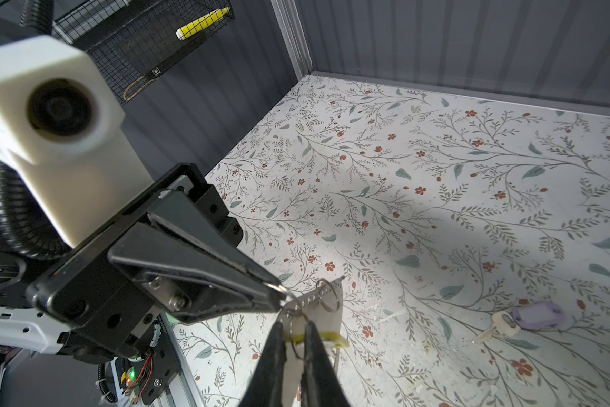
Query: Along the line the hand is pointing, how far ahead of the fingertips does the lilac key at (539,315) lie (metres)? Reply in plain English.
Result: Moving straight along its axis, the tool tip reaches the level of the lilac key at (539,315) after 0.125 m.
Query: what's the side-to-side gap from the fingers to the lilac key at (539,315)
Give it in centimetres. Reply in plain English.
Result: The left/right displacement of the lilac key at (539,315) relative to the tool tip is 27.9 cm right.
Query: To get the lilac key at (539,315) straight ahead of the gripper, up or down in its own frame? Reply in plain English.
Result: In gripper coordinates, pointing straight at the lilac key at (539,315) requires the gripper to move down.
